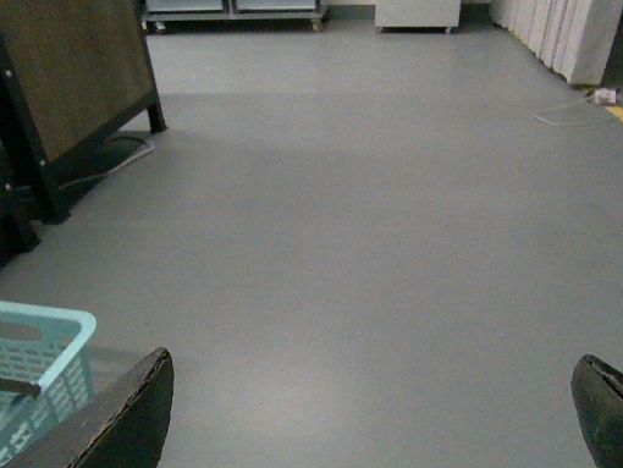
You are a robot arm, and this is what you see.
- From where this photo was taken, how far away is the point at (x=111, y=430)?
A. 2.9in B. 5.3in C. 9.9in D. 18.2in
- A
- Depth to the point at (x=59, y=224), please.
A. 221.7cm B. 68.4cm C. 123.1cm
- C
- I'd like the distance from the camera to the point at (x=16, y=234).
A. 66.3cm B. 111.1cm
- B
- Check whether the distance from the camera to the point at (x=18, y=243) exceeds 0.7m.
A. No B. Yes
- B
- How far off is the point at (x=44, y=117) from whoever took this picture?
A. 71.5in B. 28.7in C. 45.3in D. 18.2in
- C
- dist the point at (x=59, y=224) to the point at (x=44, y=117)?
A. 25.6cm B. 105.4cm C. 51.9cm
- A
